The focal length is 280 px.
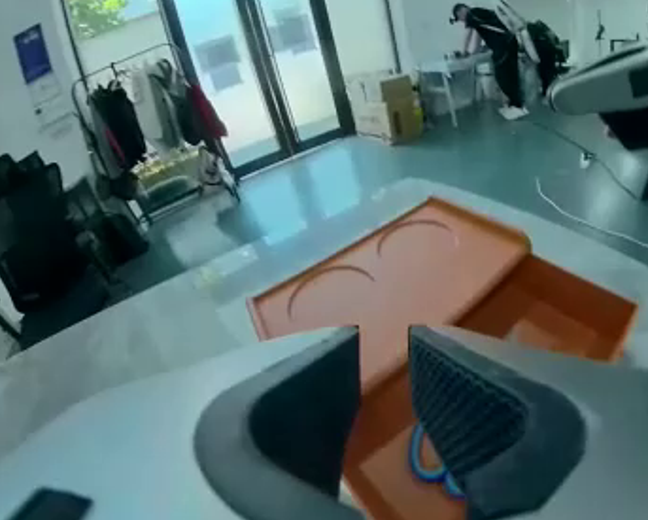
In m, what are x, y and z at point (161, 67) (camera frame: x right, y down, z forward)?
(-1.437, -1.494, 1.934)

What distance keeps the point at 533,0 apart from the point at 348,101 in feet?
13.728

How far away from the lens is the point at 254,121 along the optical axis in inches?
112.93

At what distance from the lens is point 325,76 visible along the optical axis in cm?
285.6

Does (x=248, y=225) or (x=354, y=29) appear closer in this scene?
(x=248, y=225)

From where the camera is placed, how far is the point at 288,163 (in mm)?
3157

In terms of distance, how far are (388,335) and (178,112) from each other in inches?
102.91

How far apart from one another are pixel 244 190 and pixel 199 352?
2.717 meters

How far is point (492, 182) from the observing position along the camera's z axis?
5.564 feet

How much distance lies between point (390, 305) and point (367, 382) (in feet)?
0.223

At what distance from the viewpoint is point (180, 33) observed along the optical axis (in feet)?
6.998

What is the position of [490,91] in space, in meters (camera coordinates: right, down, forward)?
(2.379, -2.384, 3.173)

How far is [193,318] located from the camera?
417mm

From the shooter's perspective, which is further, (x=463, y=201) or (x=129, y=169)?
(x=129, y=169)

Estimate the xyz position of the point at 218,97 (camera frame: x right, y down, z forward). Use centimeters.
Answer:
(-115.7, -160.2, 260.8)

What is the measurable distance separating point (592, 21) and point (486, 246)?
7.260 metres

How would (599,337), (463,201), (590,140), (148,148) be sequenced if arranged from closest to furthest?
(599,337)
(463,201)
(590,140)
(148,148)

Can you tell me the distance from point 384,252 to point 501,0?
3311mm

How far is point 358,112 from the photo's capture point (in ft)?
9.671

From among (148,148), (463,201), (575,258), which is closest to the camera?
(575,258)

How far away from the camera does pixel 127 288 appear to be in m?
2.001

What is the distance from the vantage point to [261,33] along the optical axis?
7.831ft

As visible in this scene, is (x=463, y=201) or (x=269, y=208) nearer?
(x=463, y=201)
